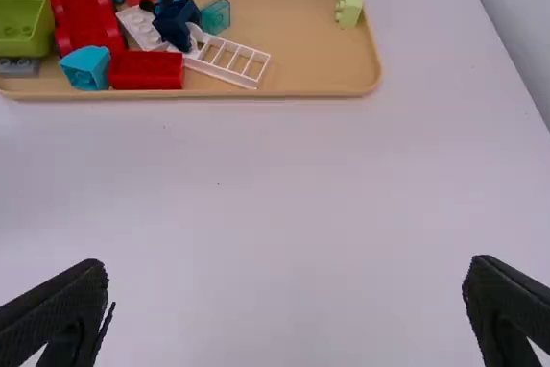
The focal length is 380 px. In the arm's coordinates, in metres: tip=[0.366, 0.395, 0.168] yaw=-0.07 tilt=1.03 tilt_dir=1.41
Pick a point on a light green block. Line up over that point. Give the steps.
Light green block: at (349, 2)
Going straight down, the gripper lands at: (251, 344)
Error right in the picture ~ 0.090 m
Error up in the picture ~ 0.327 m
Picture right, in the arm's axes = (cos(yaw), sin(yaw)) = (cos(-0.07), sin(-0.07)) = (0.998, -0.070)
Picture up, in the arm's axes = (-sin(yaw), cos(yaw)) = (0.070, 0.998)
Move = error right * picture right + error up * picture up = 0.090 * (0.998, -0.070) + 0.327 * (0.070, 0.998) = (0.113, 0.320) m
Goal = tip + move = (0.366, 0.395) + (0.113, 0.320) = (0.479, 0.715) m
Distance to move = sqrt(0.113**2 + 0.320**2) = 0.339 m
Already lined up (within 0.02 m)? 0.339 >= 0.02, so no
